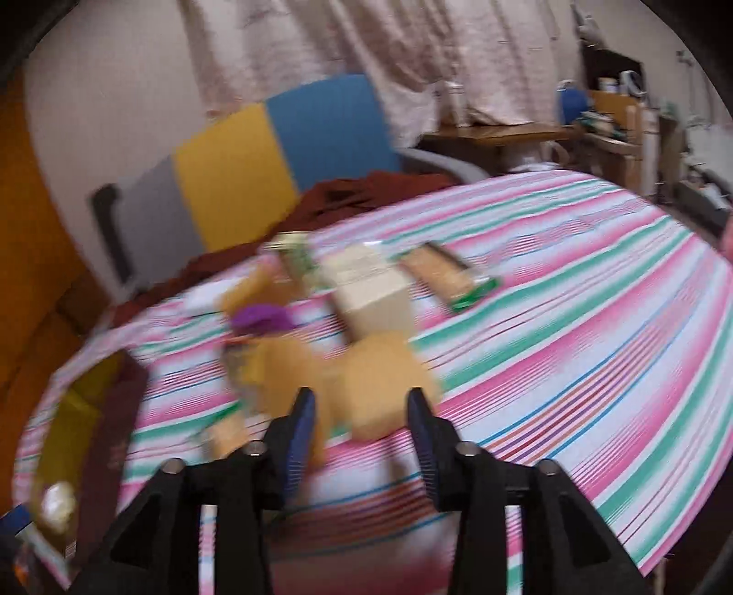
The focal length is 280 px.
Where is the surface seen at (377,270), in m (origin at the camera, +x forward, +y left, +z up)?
(0.224, -0.015, 0.040)

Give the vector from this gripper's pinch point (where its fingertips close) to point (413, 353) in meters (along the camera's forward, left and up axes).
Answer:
(0.049, -0.034, 0.015)

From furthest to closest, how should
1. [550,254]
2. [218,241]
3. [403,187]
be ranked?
[218,241] → [403,187] → [550,254]

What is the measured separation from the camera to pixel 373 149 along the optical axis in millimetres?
845

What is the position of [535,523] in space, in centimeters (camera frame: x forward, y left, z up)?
(4.9, -4.8, -5.5)

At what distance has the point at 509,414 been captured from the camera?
5.98 inches

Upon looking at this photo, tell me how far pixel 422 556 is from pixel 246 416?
0.153m

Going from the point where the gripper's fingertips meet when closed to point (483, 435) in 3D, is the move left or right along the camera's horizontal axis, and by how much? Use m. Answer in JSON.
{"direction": "right", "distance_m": 0.074}

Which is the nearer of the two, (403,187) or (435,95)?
(403,187)

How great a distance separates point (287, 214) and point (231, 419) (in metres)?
0.511

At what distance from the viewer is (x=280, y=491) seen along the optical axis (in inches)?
2.58

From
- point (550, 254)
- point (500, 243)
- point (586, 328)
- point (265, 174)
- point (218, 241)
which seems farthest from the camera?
point (218, 241)

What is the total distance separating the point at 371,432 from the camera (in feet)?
0.520

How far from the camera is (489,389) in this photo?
17.0cm

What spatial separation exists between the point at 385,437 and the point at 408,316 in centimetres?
9.3

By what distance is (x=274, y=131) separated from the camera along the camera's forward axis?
764 millimetres

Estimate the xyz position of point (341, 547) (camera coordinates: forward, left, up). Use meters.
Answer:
(0.119, 0.010, -0.129)

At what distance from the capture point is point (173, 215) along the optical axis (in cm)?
82.0

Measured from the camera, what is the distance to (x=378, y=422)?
15.4 centimetres

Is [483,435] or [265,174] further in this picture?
[265,174]

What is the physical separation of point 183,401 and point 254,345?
127 mm

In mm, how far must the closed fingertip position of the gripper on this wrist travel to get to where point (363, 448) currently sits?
60

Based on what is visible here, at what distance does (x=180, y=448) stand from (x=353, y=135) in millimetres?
978

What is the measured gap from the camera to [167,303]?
0.449m

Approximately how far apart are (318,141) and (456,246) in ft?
2.479

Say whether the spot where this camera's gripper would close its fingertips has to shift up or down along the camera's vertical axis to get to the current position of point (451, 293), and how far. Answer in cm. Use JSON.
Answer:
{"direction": "up", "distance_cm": 5.9}
